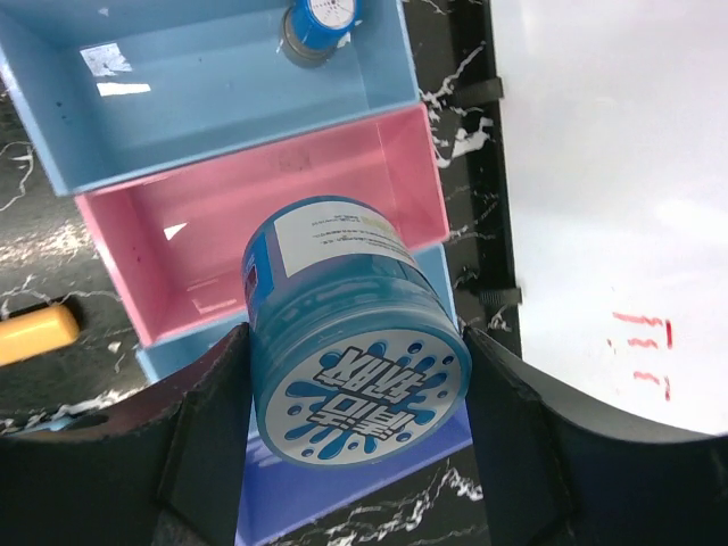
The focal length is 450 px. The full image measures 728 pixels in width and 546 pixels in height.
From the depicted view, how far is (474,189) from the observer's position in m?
0.330

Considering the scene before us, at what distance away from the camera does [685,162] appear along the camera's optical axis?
246 mm

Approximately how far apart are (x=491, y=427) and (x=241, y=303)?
0.151 m

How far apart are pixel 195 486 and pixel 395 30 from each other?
0.212 metres

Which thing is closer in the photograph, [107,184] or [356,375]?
[356,375]

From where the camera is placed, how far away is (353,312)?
111 mm

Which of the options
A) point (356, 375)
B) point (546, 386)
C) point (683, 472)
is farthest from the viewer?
point (356, 375)

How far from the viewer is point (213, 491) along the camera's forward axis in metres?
0.094

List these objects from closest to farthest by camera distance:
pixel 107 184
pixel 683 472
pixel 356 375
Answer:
pixel 683 472 < pixel 356 375 < pixel 107 184

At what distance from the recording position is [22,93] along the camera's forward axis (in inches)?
6.54

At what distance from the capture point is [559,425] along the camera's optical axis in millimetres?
72

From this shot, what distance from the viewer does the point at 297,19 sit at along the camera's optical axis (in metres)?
0.219

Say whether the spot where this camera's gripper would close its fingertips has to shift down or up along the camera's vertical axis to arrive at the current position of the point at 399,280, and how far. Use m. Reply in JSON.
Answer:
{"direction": "up", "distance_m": 0.019}

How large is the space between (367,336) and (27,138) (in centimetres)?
23.6

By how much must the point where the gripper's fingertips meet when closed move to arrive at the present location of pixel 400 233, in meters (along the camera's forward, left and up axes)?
(0.127, -0.022, 0.047)

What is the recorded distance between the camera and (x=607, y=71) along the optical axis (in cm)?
24.8

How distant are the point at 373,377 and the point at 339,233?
4.7cm

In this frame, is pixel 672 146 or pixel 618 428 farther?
pixel 672 146

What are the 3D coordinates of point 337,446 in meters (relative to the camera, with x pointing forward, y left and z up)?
(0.133, 0.009, -0.050)

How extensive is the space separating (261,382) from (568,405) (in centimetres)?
7.3

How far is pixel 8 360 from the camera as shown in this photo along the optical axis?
0.812ft

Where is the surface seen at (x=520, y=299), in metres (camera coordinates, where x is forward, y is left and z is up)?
(0.328, -0.112, -0.016)

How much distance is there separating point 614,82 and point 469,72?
9.3cm

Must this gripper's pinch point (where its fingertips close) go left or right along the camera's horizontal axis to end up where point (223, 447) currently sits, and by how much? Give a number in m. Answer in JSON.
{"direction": "left", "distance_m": 0.031}

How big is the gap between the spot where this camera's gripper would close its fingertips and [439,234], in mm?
117

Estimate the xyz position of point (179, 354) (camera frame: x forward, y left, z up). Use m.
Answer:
(0.263, 0.112, -0.045)
